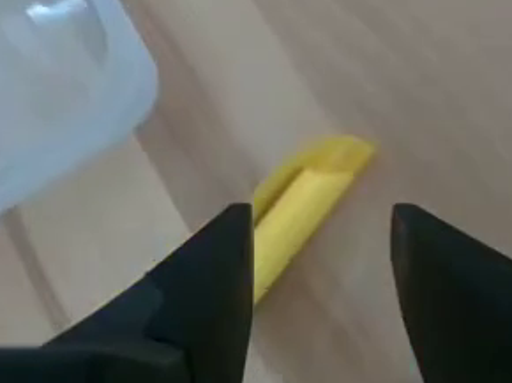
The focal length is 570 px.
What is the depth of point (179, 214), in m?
0.150
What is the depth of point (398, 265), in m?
0.103
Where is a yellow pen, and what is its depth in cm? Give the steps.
Location: (302, 207)
Endpoints: (263, 184), (318, 228)
Size in the image = √((318 − 263)² + (228 − 184)²) = 70 px
Actual size ≈ 1.8 cm
Distance = focal length × actual size / size in the image = 570 × 1.8 / 70 = 14.7 cm
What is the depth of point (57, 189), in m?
0.157
